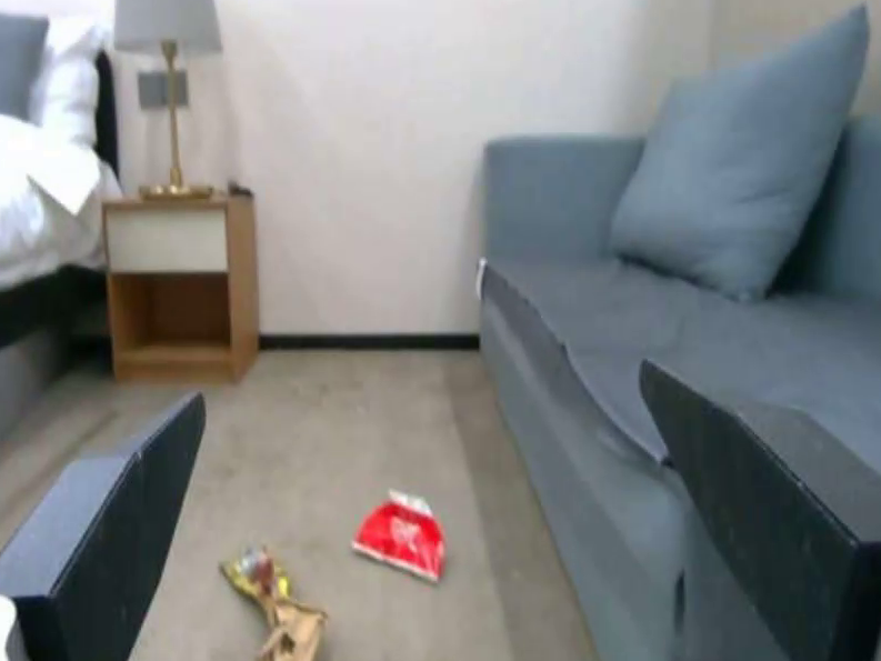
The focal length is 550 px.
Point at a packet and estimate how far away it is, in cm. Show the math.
Pixel: (401, 538)
Edge pixels: (365, 515), (444, 548)
Size in the image = √((444 − 365)² + (548 − 515)²) = 86 px
Physical size ≈ 15.3 cm
Depth = focal length × physical size / size in the image = 550 × 15.3 / 86 = 97.8 cm
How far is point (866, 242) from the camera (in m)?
1.07
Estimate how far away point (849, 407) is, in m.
0.61
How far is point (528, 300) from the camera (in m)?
1.11
